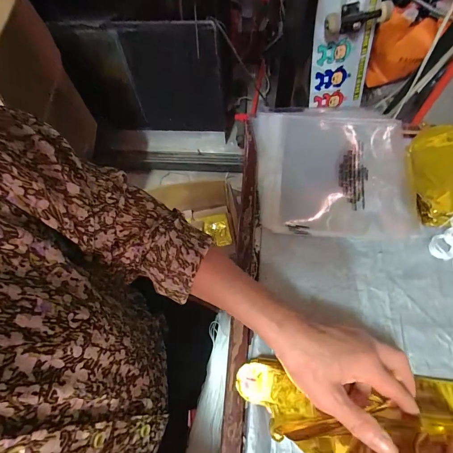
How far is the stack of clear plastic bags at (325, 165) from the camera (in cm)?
44.7
